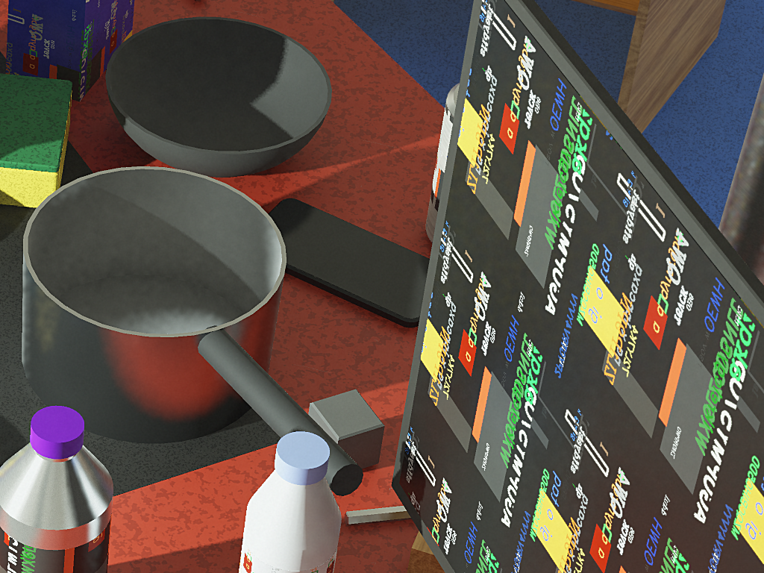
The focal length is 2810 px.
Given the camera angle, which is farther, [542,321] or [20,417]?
[20,417]

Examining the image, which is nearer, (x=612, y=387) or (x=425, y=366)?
(x=612, y=387)

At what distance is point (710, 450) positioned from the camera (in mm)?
1290

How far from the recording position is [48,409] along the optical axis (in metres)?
1.59

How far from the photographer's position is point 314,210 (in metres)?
2.00

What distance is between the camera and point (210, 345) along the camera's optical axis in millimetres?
1754

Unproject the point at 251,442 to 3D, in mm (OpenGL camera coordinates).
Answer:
(-85, -101, -1827)

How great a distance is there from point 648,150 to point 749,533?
0.18 m

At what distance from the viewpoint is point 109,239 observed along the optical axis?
75.02 inches

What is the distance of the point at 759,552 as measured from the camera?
1267 millimetres

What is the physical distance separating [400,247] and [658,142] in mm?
1769

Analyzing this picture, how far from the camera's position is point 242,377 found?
1724mm

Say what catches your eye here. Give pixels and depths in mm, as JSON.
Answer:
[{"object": "bottle", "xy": [293, 512], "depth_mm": 1586}, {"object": "pot", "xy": [163, 283], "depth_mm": 1929}]

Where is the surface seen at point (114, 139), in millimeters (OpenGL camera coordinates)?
(-195, 107, -2050)

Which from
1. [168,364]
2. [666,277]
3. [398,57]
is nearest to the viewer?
[666,277]

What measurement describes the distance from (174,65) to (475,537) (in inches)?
25.55

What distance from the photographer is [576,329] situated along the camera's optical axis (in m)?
1.39

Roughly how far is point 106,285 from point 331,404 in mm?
205
